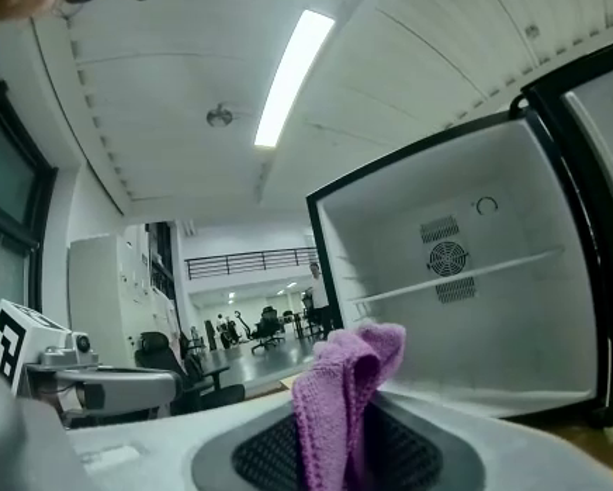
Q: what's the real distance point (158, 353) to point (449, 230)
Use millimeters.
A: 1963 millimeters
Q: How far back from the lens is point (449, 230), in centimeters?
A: 42.1 centimeters
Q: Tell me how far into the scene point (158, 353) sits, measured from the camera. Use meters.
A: 1.383 meters
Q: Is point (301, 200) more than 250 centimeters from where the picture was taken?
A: yes
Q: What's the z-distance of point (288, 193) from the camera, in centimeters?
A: 334.5 centimeters
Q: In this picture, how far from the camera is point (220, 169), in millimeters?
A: 2533 millimeters
